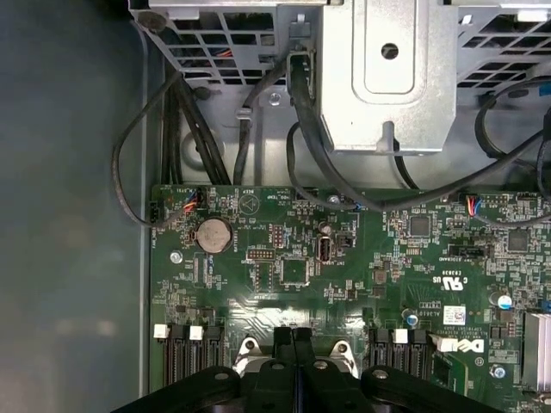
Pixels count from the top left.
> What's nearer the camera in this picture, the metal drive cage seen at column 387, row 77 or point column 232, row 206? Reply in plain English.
For the metal drive cage seen at column 387, row 77 versus point column 232, row 206, closer to the camera is the metal drive cage seen at column 387, row 77.
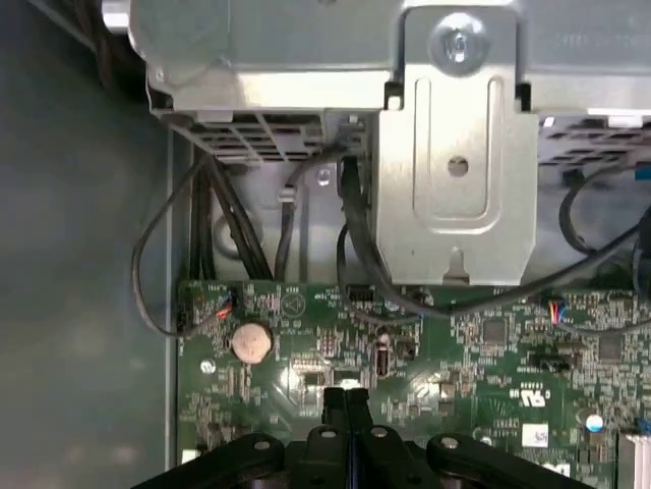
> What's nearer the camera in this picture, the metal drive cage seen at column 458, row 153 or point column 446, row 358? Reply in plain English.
For the metal drive cage seen at column 458, row 153 versus point column 446, row 358, closer to the camera is the metal drive cage seen at column 458, row 153.
